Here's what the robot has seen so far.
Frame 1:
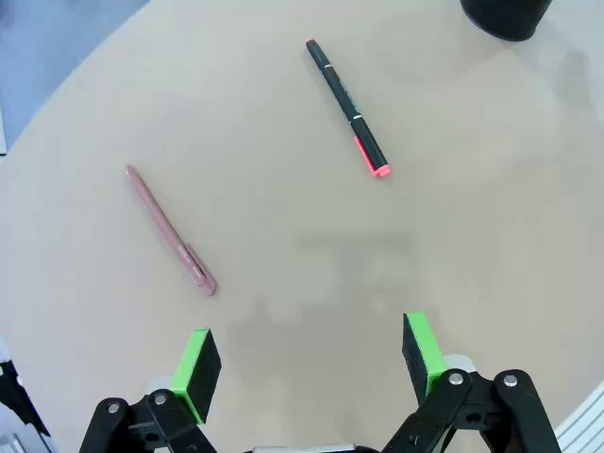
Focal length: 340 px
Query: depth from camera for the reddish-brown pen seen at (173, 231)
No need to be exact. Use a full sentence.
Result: The camera is separated from the reddish-brown pen seen at (173, 231) by 27 cm.
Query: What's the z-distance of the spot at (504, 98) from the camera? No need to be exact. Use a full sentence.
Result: In camera coordinates, the spot at (504, 98) has a depth of 24 cm.
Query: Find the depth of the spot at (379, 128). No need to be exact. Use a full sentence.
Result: The z-distance from the camera to the spot at (379, 128) is 25 cm.
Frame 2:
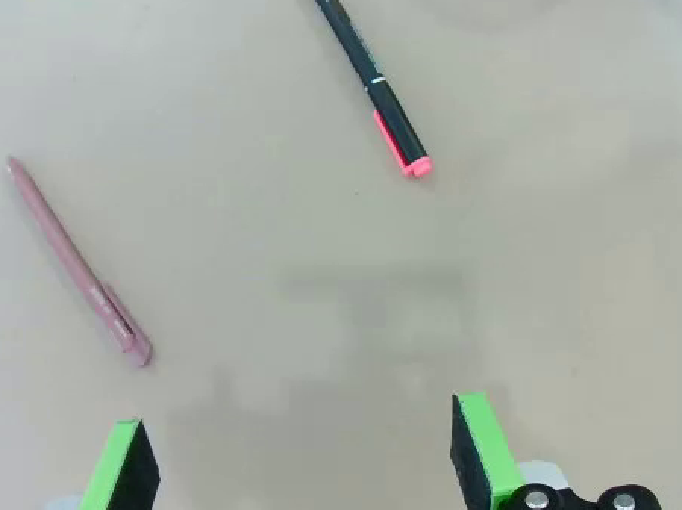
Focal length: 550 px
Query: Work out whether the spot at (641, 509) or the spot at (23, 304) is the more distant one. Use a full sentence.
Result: Of the pair the spot at (641, 509) and the spot at (23, 304), the one farther out is the spot at (23, 304).
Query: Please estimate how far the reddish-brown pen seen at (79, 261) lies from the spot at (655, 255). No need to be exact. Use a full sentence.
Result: The spot at (655, 255) lies at a distance from the reddish-brown pen seen at (79, 261) of about 29 cm.
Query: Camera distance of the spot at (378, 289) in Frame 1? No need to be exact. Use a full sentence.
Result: Along the camera's viewing axis, the spot at (378, 289) in Frame 1 is 24 cm out.
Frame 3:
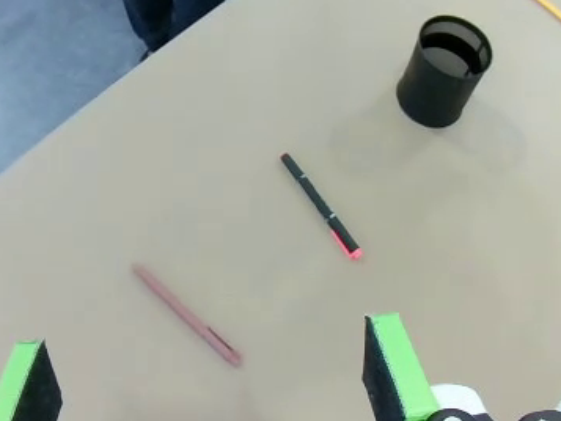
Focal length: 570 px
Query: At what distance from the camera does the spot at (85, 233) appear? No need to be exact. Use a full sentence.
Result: From where the picture was taken, the spot at (85, 233) is about 56 cm away.
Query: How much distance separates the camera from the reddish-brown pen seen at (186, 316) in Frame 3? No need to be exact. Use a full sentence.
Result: Along the camera's viewing axis, the reddish-brown pen seen at (186, 316) in Frame 3 is 54 cm out.
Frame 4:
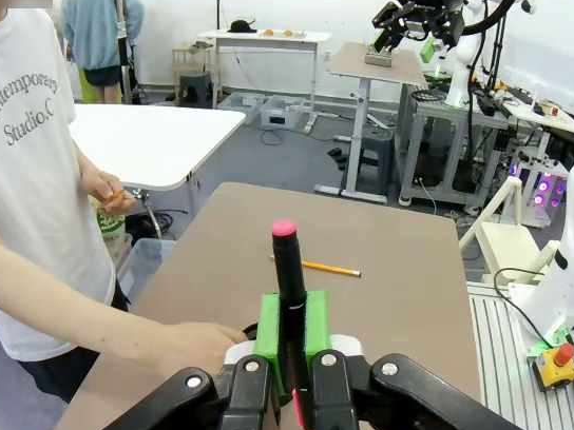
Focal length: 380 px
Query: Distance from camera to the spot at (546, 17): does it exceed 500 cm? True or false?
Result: false
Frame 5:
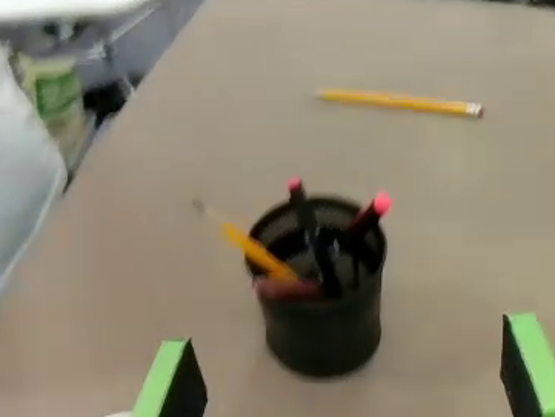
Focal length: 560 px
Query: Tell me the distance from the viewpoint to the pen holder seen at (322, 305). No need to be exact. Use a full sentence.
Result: The pen holder seen at (322, 305) is at a depth of 30 cm.
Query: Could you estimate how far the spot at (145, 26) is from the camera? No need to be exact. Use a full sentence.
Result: Looking through the camera, the spot at (145, 26) is about 264 cm away.
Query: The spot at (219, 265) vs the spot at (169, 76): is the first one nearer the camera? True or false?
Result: true
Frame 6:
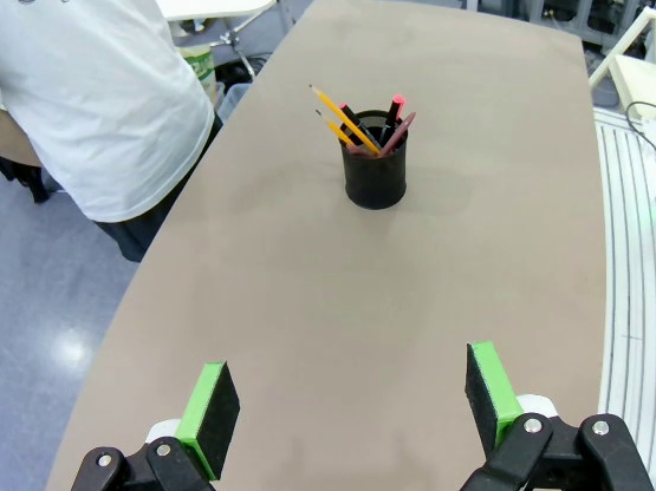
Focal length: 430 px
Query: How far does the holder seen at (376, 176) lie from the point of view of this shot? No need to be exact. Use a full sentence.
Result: From the viewpoint of this photo, the holder seen at (376, 176) is 50 cm away.
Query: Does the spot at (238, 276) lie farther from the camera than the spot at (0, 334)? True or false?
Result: false
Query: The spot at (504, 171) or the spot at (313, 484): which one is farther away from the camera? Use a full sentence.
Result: Looking at the spot at (504, 171) and the spot at (313, 484), the one further back is the spot at (504, 171).
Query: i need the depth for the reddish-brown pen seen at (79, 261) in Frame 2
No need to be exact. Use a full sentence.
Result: The camera is separated from the reddish-brown pen seen at (79, 261) in Frame 2 by 26 cm.
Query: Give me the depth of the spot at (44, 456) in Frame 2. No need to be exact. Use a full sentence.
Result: The spot at (44, 456) in Frame 2 appears at a camera distance of 25 cm.
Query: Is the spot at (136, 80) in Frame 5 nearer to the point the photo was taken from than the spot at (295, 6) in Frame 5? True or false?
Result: false
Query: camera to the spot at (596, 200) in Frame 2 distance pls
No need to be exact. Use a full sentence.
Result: Relative to the camera, the spot at (596, 200) in Frame 2 sits at a depth of 25 cm.
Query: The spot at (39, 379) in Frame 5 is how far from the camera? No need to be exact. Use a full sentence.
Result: Along the camera's viewing axis, the spot at (39, 379) in Frame 5 is 39 cm out.
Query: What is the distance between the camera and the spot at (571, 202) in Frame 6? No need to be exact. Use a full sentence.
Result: Judging by eye, the spot at (571, 202) in Frame 6 is 53 cm from the camera.
